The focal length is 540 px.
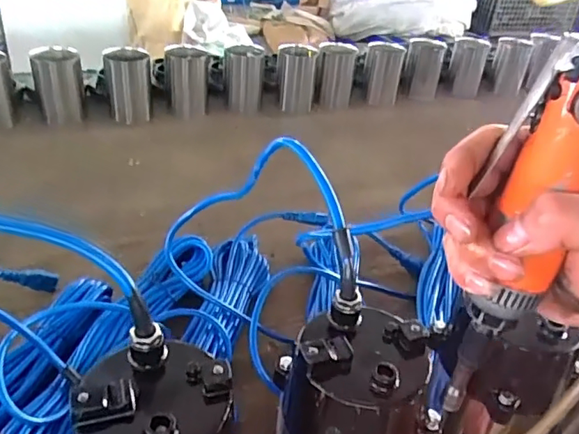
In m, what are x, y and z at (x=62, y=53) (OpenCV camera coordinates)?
(-0.460, -0.332, 1.101)

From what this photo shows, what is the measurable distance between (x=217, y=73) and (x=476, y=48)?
27.52 inches

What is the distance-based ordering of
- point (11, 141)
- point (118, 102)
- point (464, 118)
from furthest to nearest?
point (464, 118)
point (118, 102)
point (11, 141)

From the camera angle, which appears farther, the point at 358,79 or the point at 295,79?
the point at 358,79

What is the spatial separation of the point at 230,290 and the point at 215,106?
0.754 m

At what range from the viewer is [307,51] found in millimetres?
1214

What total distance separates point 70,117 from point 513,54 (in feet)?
3.867

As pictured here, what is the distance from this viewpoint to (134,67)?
1.129 m

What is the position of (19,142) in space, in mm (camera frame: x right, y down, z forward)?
(-513, -142, 1032)

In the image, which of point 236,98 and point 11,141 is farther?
point 236,98

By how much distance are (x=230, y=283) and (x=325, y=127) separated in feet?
2.348

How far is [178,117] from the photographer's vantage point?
4.030 ft

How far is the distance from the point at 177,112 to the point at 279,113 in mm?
241

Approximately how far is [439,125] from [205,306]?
937 millimetres

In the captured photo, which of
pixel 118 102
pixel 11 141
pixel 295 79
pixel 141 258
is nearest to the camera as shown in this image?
pixel 141 258

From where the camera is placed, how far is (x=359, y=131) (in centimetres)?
132.0

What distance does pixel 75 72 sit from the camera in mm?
1099

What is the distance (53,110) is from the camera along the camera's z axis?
1.097 m

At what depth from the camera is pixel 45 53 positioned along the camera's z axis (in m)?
1.072

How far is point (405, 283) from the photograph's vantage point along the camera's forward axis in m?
0.789

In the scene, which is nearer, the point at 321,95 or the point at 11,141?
the point at 11,141

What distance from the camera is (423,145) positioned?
1.327m

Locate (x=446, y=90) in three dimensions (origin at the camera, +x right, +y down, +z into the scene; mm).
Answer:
(447, -358, 1531)
